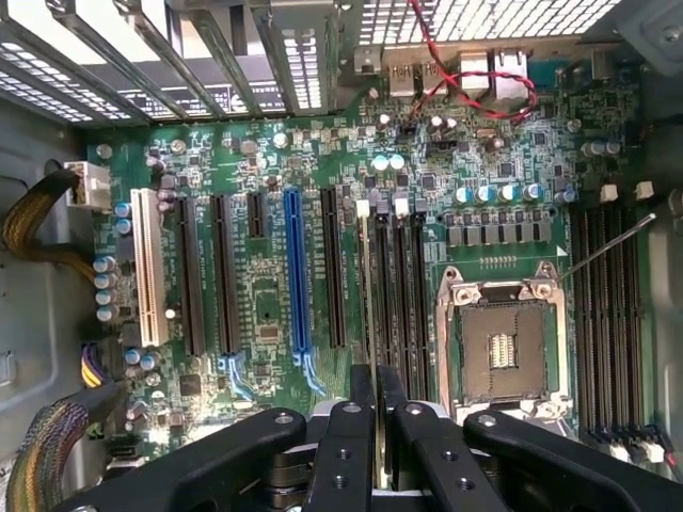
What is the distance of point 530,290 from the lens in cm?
24.4

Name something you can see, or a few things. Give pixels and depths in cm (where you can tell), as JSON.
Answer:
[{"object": "ram", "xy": [368, 289]}, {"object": "CPU socket", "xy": [501, 346], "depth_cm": 24.6}]

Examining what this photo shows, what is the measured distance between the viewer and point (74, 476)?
230mm

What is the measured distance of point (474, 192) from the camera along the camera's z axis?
0.245 metres

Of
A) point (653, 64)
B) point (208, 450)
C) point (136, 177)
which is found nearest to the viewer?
point (208, 450)

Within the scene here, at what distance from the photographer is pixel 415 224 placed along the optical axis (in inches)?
9.31

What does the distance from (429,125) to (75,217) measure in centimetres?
20.5

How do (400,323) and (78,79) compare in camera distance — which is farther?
(400,323)

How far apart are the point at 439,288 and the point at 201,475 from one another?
187mm

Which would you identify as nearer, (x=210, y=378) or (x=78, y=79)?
(x=78, y=79)

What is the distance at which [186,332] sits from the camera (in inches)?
9.20

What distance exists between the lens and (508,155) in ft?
0.804

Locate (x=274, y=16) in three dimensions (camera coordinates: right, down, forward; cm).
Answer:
(-2.2, -8.1, 13.8)

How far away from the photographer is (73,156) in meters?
0.236

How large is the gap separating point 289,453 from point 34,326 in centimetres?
17.2

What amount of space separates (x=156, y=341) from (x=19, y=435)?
0.070 m

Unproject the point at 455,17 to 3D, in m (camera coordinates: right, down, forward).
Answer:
(0.050, -0.107, 0.183)

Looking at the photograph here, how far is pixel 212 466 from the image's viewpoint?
0.271 ft
